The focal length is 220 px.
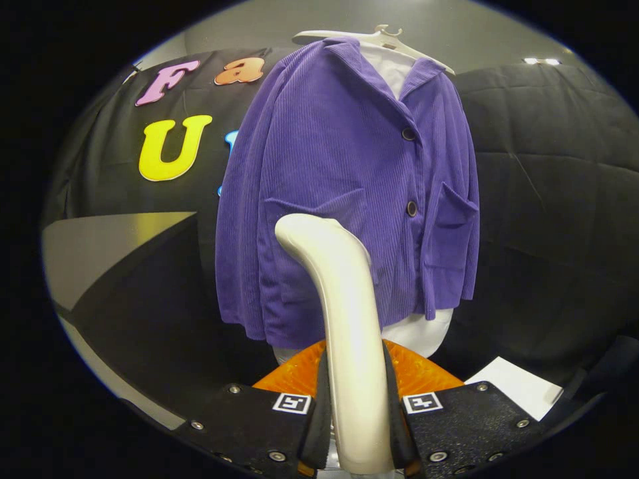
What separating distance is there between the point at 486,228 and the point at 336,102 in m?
0.708

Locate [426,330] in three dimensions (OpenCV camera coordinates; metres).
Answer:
(0.185, 0.188, 0.321)

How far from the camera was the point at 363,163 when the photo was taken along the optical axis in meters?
0.261

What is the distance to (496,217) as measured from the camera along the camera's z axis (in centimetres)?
57.4

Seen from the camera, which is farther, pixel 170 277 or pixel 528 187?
pixel 528 187

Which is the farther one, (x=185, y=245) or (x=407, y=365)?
(x=185, y=245)

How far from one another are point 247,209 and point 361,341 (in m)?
0.208

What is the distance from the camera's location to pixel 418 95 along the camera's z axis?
0.251 m

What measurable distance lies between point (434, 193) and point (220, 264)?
1.047 ft

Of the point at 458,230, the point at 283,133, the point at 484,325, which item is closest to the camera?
the point at 283,133

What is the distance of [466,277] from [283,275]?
1.089ft

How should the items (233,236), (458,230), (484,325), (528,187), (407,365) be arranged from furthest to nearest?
(484,325)
(528,187)
(458,230)
(233,236)
(407,365)

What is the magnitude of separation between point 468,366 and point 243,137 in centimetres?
111.3

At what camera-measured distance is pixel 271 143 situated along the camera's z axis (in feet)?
0.772

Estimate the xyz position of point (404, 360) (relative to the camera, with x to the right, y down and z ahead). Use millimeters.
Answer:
(44, 78, 97)

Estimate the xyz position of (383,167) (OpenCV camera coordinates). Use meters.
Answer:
(0.081, -0.109, 0.263)

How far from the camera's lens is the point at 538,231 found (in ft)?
1.369

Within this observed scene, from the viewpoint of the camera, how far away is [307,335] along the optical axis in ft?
0.840

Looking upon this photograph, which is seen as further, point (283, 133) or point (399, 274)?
point (399, 274)

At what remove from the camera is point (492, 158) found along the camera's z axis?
0.559m

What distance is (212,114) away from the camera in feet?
2.128

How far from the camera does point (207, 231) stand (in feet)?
2.430

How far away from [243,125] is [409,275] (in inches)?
13.11
